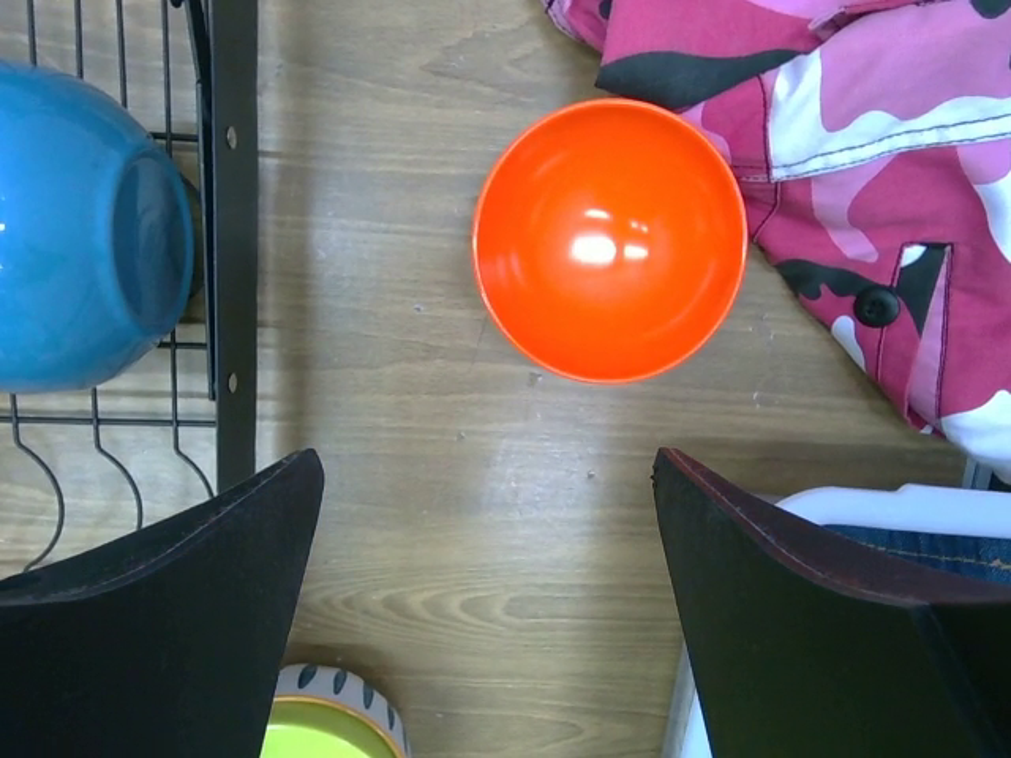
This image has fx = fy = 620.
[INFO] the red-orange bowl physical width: 11.1 cm
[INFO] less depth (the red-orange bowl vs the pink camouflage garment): the pink camouflage garment
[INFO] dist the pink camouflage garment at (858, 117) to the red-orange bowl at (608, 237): 10.4 cm
